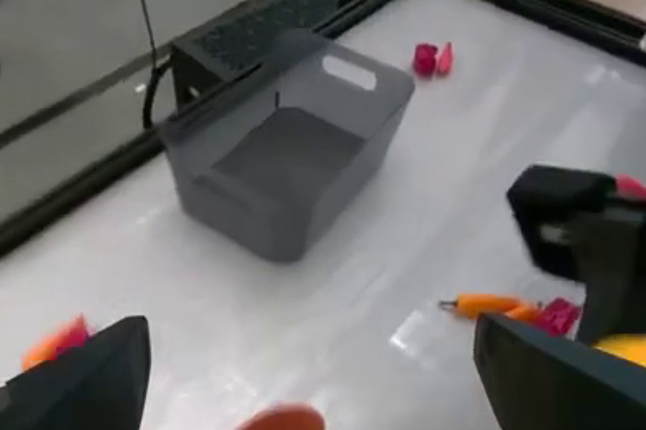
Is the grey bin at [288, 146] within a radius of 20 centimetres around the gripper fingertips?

No.

